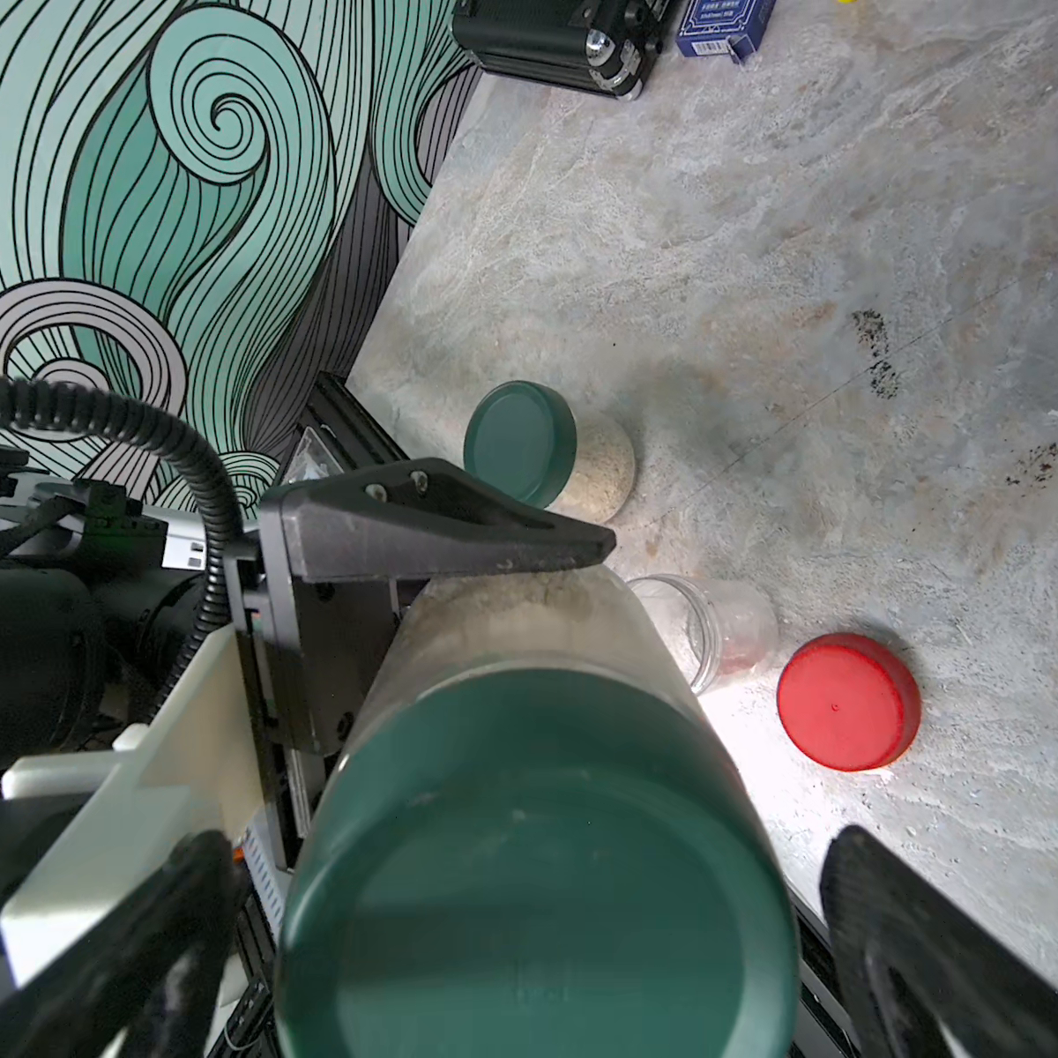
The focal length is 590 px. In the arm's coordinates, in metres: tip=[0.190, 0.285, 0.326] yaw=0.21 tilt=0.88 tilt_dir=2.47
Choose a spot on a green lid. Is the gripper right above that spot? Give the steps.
Green lid: pixel (533, 916)
Going straight down, the gripper lands at: (519, 861)
Gap right in the picture ≈ 0.013 m
Gap up in the picture ≈ -0.001 m
Picture right, in the arm's axes = (cos(yaw), sin(yaw)) = (cos(0.21), sin(0.21)) = (0.978, 0.208)
Picture up, in the arm's axes = (-sin(yaw), cos(yaw)) = (-0.208, 0.978)
Move = gap right × picture right + gap up × picture up = 0.013 × (0.978, 0.208) + (-0.001) × (-0.208, 0.978) = (0.013, 0.002) m
Target = tip + move = (0.190, 0.285) + (0.013, 0.002) = (0.203, 0.287) m
Distance to move = √(0.013² + 0.002²) = 0.013 m
Lined up (within 0.02 m)? 0.013 < 0.02, so yes
